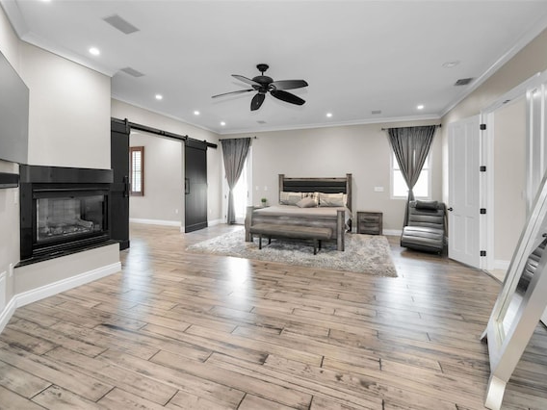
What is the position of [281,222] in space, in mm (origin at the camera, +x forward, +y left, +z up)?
(5372, -171, -369)

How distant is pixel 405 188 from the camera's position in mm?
6574

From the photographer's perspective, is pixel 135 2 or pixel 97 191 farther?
pixel 97 191

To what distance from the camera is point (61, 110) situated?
313 centimetres

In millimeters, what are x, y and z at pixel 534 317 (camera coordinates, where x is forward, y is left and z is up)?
(1405, -1398, -600)

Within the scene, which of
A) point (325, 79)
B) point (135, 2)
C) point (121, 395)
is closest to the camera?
point (121, 395)

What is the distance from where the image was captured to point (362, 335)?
7.05 feet

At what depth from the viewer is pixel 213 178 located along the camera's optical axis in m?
8.18

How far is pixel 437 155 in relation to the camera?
6.23 meters

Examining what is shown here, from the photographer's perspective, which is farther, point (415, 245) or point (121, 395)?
point (415, 245)

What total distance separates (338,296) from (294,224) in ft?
8.03

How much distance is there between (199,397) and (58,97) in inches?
142

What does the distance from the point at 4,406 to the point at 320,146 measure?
7.00 m

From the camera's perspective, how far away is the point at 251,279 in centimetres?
346

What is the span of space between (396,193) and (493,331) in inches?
205

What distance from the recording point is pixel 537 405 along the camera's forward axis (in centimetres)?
147

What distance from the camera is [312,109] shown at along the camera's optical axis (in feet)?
19.1

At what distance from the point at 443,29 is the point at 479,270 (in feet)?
10.7

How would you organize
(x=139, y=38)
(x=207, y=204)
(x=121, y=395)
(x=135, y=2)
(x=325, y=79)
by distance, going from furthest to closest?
(x=207, y=204), (x=325, y=79), (x=139, y=38), (x=135, y=2), (x=121, y=395)

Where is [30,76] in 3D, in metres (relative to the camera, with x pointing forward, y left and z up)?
(2.88, 2.70, 1.43)

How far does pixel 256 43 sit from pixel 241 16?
515 millimetres

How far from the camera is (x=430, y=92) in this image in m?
4.80
